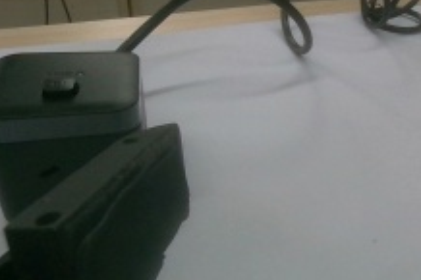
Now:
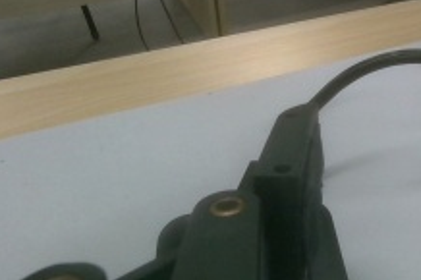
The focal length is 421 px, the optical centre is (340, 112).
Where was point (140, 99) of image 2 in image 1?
hidden
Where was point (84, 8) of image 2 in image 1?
out of view
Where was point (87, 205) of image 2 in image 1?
out of view
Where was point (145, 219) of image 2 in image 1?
hidden
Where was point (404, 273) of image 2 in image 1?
[219, 141]
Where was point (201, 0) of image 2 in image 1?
hidden
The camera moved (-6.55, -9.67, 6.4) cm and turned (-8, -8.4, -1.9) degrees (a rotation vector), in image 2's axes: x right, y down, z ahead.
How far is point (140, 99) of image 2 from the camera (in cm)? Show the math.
Same point in image 1: hidden, so can't triangulate
Depth by eye ≈ 30.5 cm
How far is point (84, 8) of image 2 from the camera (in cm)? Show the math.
Same point in image 1: out of view, so can't triangulate
Depth by eye ≈ 154.3 cm
